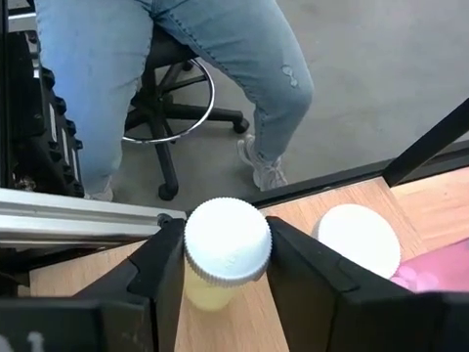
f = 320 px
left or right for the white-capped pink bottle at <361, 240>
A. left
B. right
B. right
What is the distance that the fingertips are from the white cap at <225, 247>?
0.017 metres.
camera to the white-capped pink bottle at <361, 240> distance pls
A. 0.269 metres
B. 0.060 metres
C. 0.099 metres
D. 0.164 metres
C. 0.099 metres
